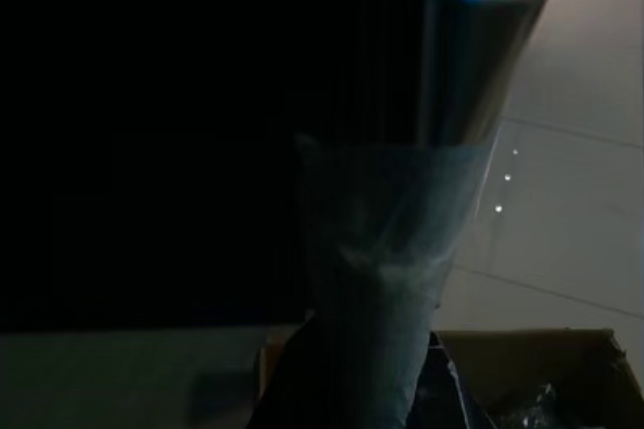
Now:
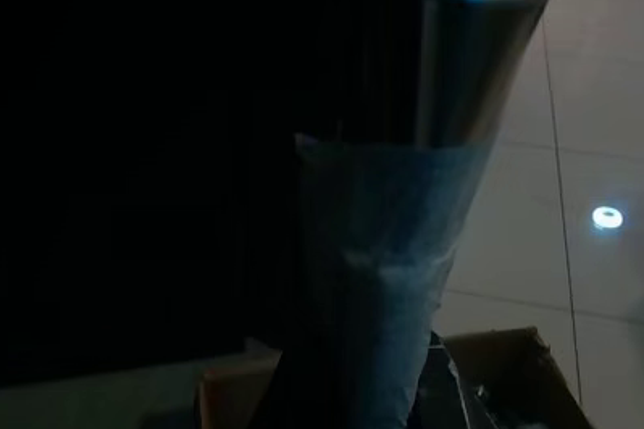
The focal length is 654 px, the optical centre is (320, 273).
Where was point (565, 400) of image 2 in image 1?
[638, 410]
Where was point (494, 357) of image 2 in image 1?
[565, 356]
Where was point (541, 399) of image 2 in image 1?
[611, 405]
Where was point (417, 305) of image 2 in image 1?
on the gripper
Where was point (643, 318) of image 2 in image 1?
out of view
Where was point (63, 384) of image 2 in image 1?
[123, 335]
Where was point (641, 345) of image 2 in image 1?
out of view
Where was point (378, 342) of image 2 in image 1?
on the gripper
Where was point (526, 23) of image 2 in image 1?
on the gripper
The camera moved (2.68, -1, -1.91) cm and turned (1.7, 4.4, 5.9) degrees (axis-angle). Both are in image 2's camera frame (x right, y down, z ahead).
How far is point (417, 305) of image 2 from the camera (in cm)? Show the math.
Same point in image 1: it moves with the camera, so can't triangulate
Depth ≈ 6.4 cm
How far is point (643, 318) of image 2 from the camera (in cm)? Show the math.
Same point in image 1: out of view, so can't triangulate
Depth ≈ 110.4 cm
